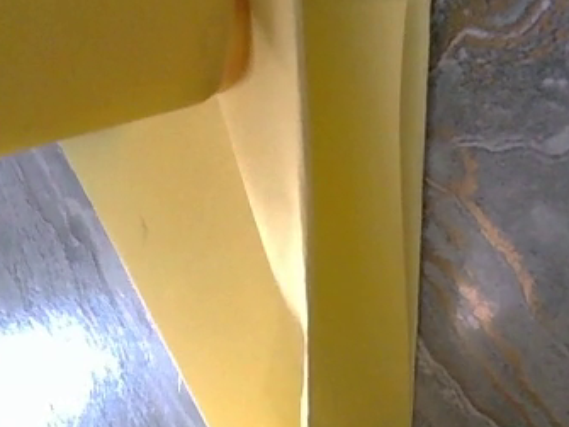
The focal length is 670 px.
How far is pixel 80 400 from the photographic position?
16.6 centimetres

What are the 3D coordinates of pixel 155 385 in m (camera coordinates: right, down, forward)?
(-0.027, 0.036, 0.138)

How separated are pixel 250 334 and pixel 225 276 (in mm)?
11

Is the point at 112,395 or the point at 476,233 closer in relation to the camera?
the point at 476,233

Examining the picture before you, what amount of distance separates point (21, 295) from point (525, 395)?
0.14 meters

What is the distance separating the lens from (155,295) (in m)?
0.13

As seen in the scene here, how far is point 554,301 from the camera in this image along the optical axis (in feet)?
0.24

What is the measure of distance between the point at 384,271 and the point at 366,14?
3.3 cm

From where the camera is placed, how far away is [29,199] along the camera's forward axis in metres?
0.17

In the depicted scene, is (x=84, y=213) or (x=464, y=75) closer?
(x=464, y=75)

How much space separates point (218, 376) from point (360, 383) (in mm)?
37

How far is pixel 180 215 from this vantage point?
12.0 centimetres

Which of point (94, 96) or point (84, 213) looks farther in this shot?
point (84, 213)

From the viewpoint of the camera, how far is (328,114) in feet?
0.29

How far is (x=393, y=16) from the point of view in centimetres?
8.1

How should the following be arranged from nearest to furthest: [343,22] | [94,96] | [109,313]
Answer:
[94,96], [343,22], [109,313]

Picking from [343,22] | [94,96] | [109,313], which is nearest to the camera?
[94,96]

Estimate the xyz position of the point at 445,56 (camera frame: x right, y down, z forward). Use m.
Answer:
(0.019, -0.019, 0.079)

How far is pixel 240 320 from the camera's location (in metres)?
0.11

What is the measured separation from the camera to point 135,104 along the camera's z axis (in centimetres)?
6.8

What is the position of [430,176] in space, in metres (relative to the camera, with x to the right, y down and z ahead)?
(0.018, -0.005, 0.083)

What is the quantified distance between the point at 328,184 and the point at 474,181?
0.066ft

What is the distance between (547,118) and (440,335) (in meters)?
0.03
